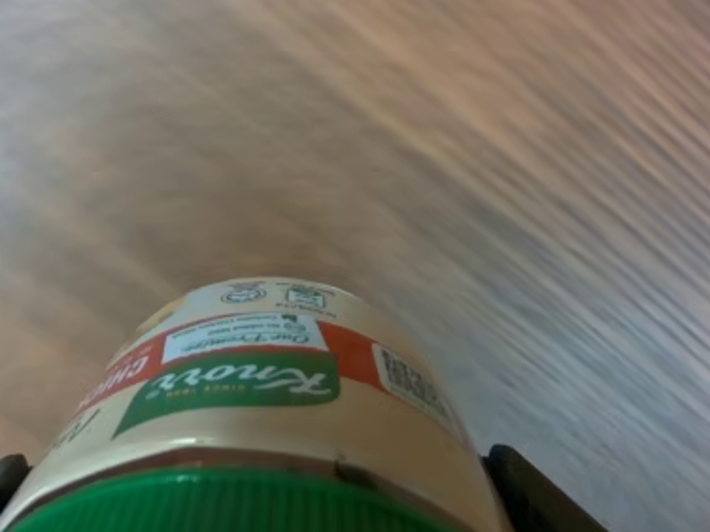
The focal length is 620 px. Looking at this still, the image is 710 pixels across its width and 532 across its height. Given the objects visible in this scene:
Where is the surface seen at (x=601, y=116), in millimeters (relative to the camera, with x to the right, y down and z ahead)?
(53, -33, 143)

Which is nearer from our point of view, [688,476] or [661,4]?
[661,4]

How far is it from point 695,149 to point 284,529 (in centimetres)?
13.2

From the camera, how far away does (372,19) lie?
0.430 ft

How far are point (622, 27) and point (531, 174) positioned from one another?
3.4 centimetres

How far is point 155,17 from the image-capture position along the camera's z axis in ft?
0.414

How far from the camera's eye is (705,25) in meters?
0.139

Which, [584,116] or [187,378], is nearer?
[187,378]

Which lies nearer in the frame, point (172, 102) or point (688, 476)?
point (172, 102)

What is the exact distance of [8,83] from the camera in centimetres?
12.7

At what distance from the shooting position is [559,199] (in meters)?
0.148

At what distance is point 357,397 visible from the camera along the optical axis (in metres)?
0.076

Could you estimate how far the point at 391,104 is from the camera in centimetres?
13.7

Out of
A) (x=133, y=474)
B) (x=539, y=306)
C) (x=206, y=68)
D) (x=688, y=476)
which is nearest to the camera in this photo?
(x=133, y=474)

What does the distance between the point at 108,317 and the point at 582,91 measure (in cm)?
12.2

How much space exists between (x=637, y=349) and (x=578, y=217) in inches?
1.54

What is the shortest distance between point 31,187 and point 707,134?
15.3cm

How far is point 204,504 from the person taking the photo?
0.183 ft

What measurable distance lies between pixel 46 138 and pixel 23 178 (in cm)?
1.1

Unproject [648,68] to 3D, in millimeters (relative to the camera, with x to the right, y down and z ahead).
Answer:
(61, -42, 140)

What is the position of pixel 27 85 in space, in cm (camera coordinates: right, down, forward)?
(-7.3, -4.1, 12.8)

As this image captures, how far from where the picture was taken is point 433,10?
0.433 feet

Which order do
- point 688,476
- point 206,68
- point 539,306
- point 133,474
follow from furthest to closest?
point 688,476, point 539,306, point 206,68, point 133,474
